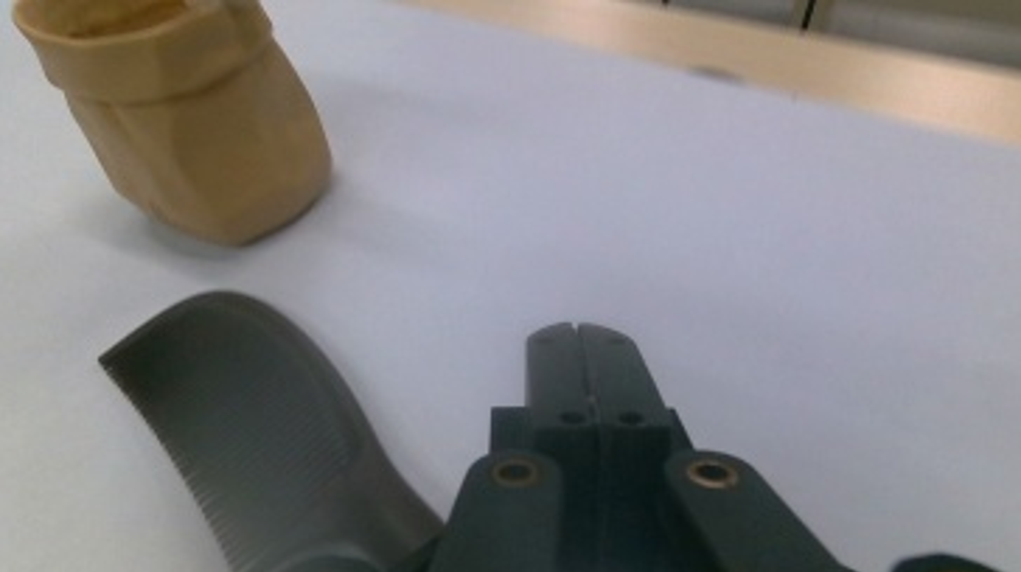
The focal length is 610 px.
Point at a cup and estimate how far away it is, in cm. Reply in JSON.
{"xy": [186, 119], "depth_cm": 19.2}
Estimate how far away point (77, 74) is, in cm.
18.2
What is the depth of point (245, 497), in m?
0.163
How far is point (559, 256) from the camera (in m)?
0.218
